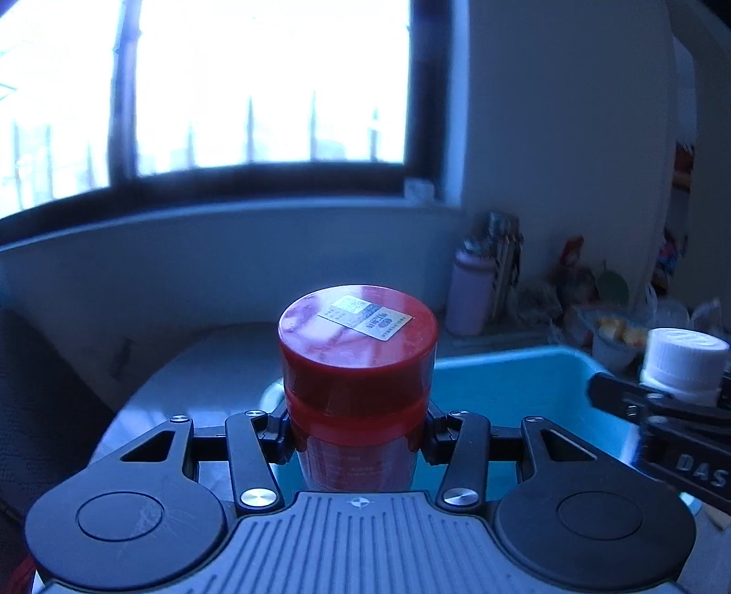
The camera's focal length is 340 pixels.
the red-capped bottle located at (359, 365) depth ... 3.3 in
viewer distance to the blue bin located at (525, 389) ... 11.9 in
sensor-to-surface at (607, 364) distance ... 21.2 in
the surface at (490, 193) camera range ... 24.8 in
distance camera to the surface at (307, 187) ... 28.0 in
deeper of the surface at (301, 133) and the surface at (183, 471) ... The surface at (301, 133)
